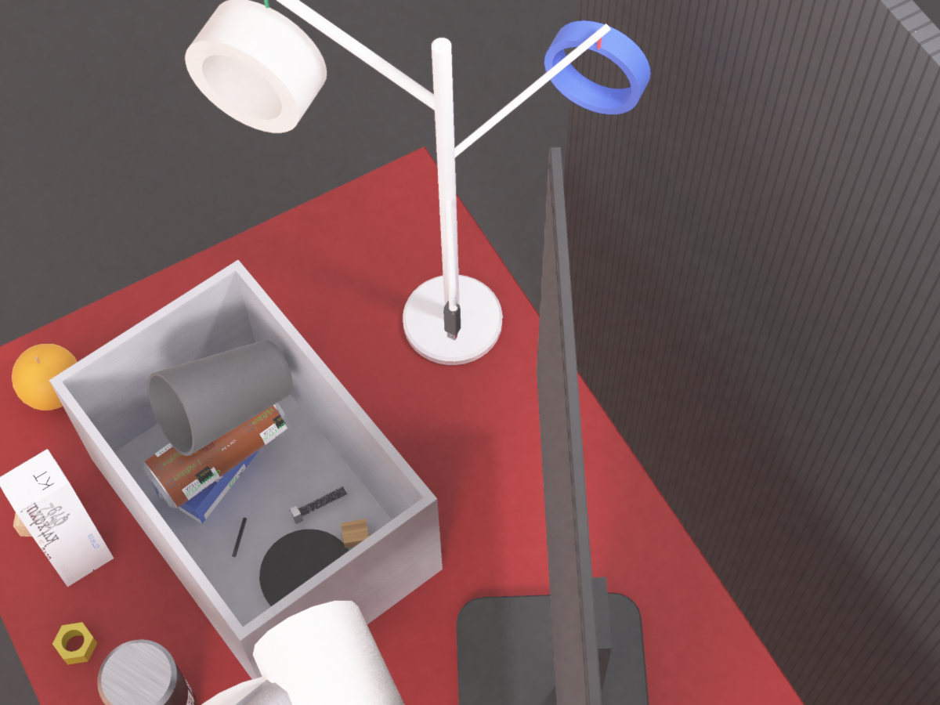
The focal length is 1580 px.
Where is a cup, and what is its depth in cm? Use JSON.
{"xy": [217, 393], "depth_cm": 137.7}
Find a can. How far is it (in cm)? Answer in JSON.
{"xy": [211, 458], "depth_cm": 144.4}
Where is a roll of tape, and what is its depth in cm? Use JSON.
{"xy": [610, 48], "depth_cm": 135.2}
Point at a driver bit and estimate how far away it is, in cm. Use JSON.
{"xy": [239, 536], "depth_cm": 149.2}
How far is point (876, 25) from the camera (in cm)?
117.4
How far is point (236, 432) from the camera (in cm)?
145.0
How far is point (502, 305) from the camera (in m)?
1.614
